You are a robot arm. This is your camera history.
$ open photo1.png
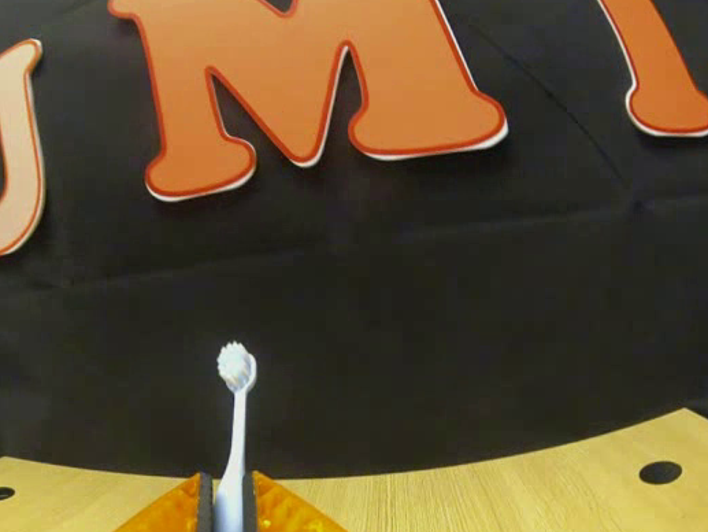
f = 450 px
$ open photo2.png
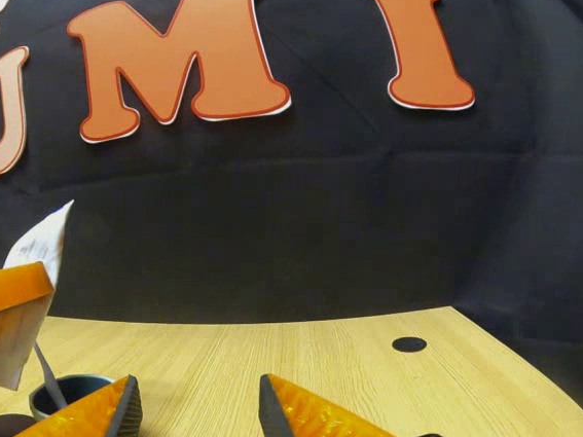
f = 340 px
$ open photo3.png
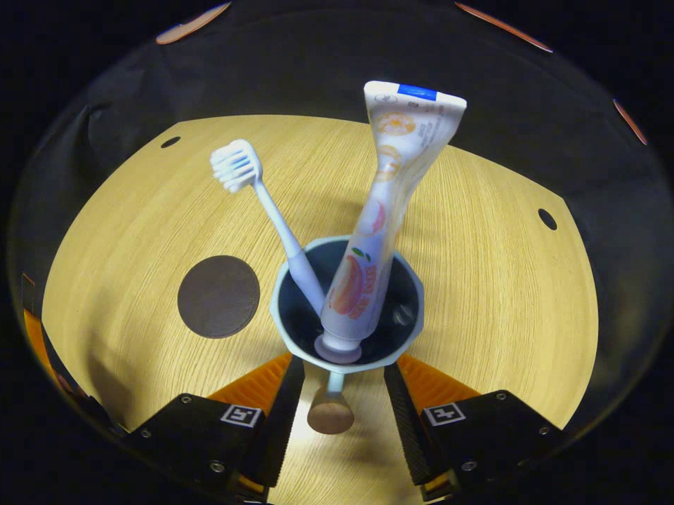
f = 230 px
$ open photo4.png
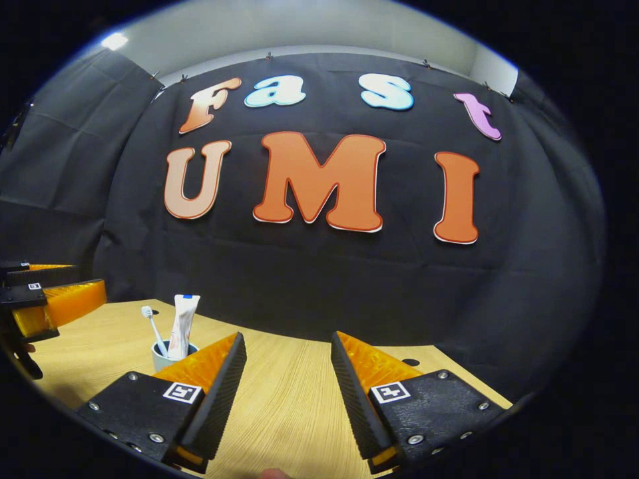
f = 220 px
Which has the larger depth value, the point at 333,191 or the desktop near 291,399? the point at 333,191
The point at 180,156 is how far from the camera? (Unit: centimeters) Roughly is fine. 56 centimetres
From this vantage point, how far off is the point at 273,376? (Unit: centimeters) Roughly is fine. 34 centimetres
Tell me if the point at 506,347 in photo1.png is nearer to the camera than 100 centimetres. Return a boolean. true
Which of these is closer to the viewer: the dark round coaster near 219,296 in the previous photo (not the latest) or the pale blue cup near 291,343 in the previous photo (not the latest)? the pale blue cup
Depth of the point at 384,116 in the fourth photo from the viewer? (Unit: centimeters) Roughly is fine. 49 centimetres
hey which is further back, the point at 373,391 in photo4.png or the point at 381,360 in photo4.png the point at 381,360 in photo4.png
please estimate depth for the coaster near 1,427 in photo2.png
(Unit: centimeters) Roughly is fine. 17 centimetres
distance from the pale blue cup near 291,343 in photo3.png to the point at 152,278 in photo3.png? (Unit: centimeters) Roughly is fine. 23 centimetres
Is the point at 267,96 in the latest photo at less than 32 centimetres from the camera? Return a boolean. false
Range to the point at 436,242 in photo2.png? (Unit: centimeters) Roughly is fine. 50 centimetres
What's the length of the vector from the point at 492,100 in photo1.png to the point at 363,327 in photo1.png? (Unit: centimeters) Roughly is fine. 27 centimetres
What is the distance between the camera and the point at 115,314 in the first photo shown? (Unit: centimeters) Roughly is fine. 44 centimetres
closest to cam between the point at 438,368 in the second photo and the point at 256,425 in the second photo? the point at 256,425 in the second photo
